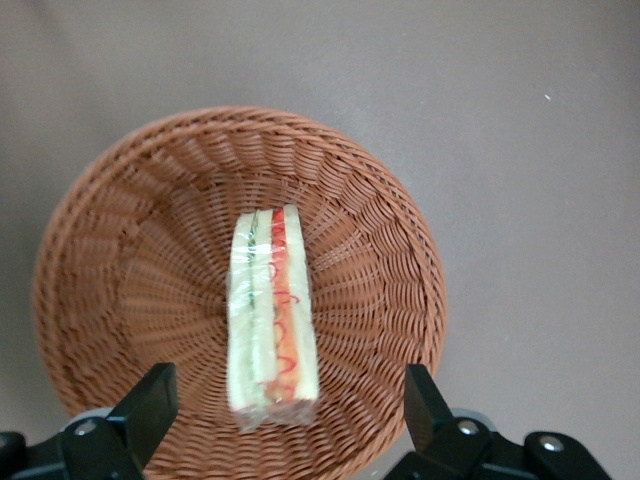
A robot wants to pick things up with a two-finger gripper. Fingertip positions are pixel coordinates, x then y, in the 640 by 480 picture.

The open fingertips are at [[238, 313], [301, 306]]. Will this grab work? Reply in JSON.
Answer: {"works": false, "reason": "too_narrow"}

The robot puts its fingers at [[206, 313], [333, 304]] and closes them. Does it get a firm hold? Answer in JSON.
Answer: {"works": true}

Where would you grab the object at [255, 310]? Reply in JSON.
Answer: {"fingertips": [[211, 317], [328, 302]]}

